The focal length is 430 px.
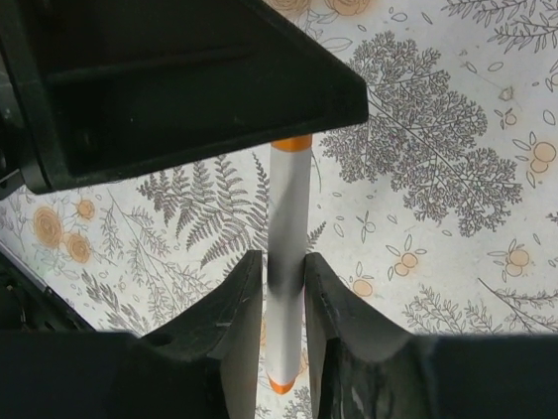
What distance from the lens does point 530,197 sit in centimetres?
23.1

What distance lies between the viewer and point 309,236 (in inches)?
11.43

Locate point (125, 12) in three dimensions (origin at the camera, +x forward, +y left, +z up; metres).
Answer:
(0.096, 0.035, 0.044)

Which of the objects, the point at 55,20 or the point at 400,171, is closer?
the point at 55,20

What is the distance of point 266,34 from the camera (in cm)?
10.7

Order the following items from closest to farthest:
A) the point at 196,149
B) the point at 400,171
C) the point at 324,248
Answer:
the point at 196,149
the point at 400,171
the point at 324,248

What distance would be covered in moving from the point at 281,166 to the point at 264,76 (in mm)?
31

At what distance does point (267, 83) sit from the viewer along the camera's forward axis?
111 millimetres

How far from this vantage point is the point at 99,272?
38.2cm

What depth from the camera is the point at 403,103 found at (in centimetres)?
24.9

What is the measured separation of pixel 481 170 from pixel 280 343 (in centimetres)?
15.9

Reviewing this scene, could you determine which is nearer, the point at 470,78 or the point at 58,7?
the point at 58,7

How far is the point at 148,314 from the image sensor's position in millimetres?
367

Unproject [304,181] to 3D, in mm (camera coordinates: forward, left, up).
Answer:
(135, -8, 9)

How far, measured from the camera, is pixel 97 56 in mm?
95

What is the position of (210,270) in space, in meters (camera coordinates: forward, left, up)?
(0.330, 0.052, -0.047)

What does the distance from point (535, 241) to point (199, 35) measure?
216 mm

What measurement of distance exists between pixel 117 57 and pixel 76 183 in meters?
0.030

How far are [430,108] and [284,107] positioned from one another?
0.158 m

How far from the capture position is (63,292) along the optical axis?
1.336ft

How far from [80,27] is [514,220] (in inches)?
9.07

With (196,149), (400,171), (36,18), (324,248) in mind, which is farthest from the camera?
(324,248)
